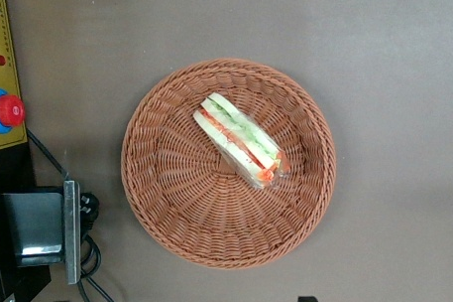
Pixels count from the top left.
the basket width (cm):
29
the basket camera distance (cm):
58
